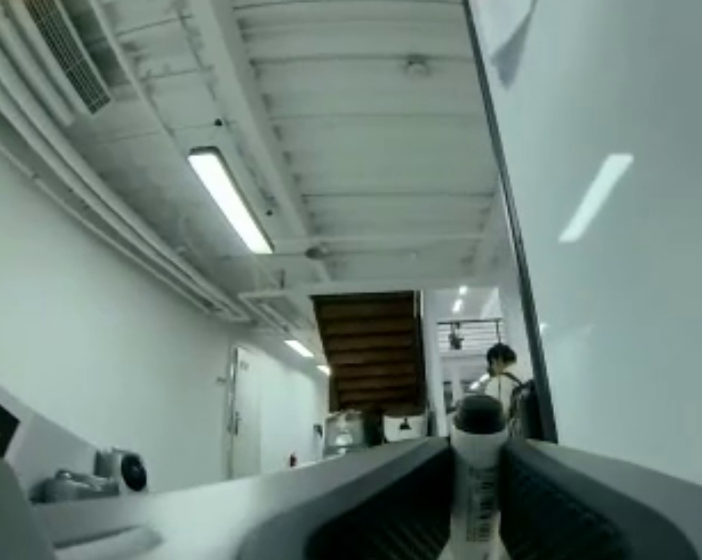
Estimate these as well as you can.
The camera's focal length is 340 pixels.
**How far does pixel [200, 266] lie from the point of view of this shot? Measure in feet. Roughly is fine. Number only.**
12

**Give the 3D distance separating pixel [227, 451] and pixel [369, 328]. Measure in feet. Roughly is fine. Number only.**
8

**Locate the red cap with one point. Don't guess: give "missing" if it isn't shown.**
missing

